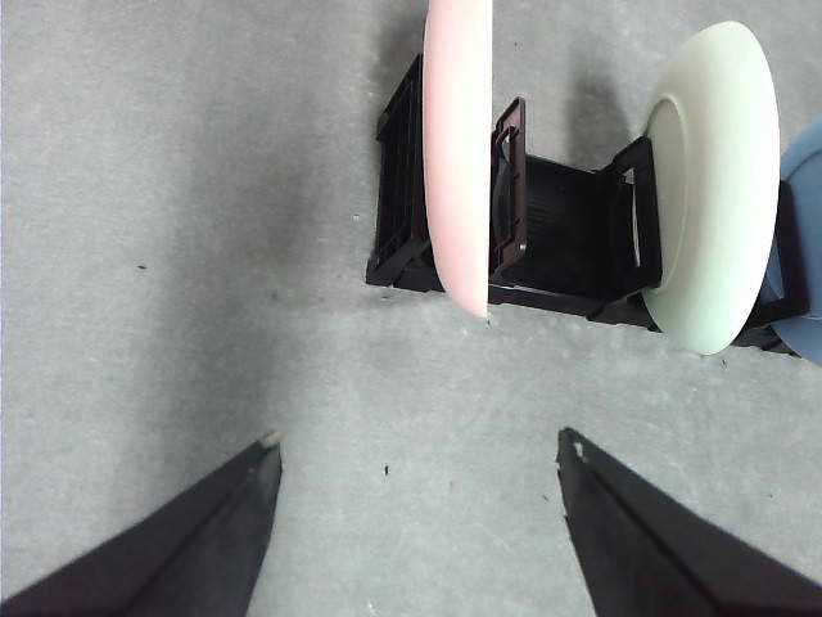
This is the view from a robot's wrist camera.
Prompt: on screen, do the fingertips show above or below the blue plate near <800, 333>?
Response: The fingertips appear below the blue plate near <800, 333> in the picture.

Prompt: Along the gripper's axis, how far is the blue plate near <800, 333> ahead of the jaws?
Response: Around 29.4 cm to go.

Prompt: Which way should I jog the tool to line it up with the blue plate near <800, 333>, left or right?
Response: My answer: right.

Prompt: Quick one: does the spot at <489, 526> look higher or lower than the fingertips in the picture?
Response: The spot at <489, 526> is lower in the picture.

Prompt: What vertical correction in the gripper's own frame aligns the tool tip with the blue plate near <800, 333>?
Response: Move 9.7 cm down.

